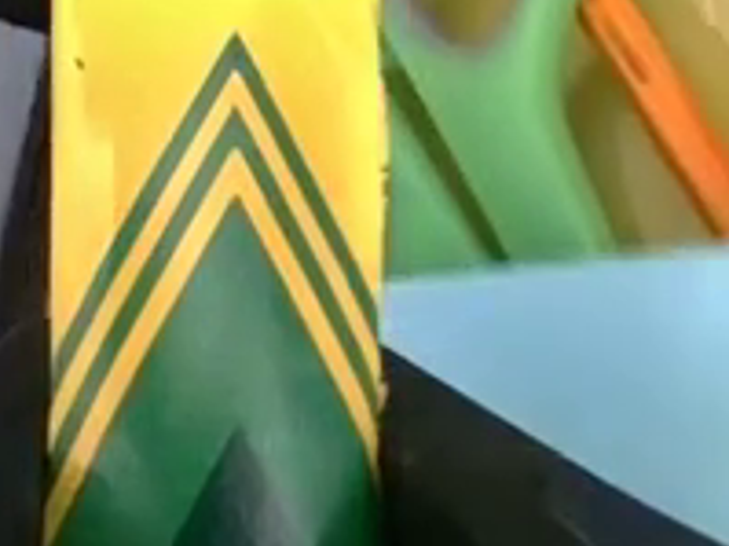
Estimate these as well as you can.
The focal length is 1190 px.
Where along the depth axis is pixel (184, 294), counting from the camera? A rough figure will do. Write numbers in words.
Three inches.
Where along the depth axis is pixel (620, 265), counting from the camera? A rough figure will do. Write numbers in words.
Six inches.
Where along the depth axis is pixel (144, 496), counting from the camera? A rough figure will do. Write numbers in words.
Three inches.
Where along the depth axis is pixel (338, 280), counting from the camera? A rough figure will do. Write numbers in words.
Three inches.
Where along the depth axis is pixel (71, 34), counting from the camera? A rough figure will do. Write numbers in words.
Three inches.
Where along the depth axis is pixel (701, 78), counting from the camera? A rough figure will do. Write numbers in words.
Seven inches.
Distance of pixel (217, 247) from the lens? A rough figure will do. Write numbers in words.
Three inches.
